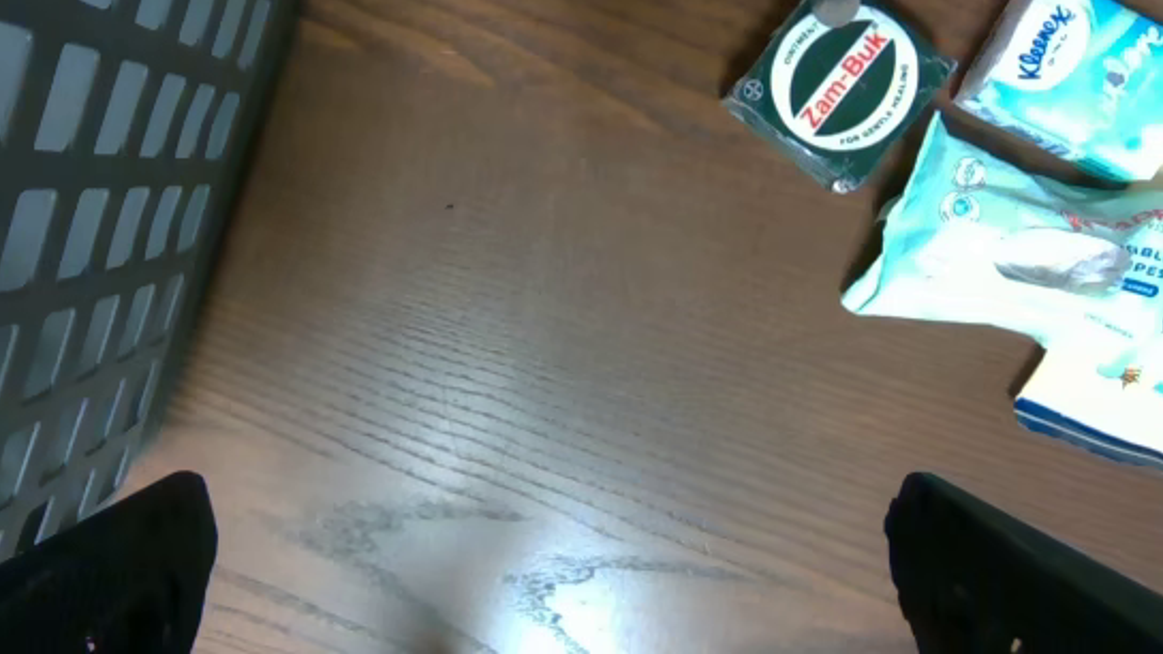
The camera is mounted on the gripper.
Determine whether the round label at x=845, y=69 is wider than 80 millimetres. Nope.
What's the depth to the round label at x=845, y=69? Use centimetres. 26.5 centimetres.
